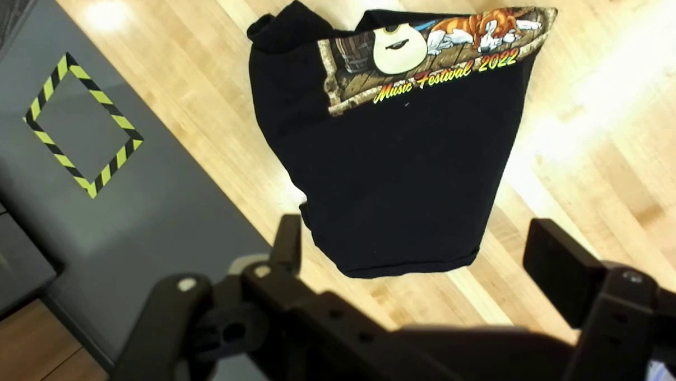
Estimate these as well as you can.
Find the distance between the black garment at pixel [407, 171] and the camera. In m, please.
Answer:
0.476 m
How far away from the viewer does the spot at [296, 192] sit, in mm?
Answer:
549 mm
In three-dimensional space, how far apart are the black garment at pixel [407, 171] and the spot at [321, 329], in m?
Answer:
0.404 m
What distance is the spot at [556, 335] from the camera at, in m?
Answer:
0.521 m
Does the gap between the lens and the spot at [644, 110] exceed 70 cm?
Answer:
no
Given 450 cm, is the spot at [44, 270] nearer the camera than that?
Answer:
yes
